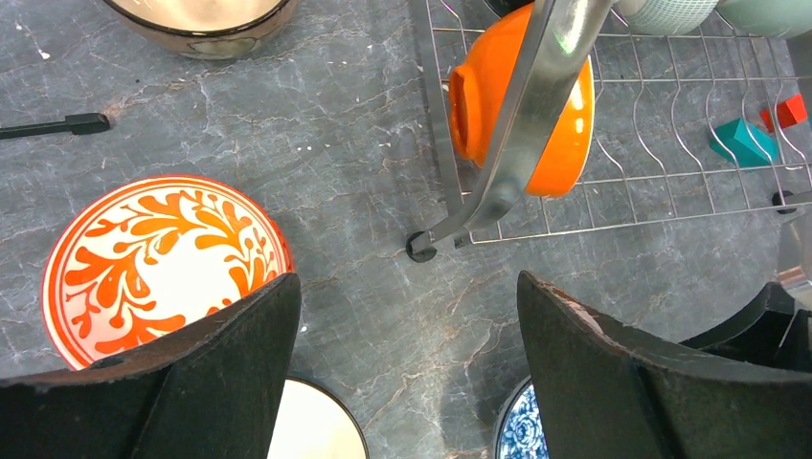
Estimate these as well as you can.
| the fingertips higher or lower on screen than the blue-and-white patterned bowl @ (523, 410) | Higher. |
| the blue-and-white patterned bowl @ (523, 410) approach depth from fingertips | 0.9 centimeters. |
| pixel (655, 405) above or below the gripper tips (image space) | Below. |
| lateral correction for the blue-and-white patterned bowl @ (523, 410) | Right. |
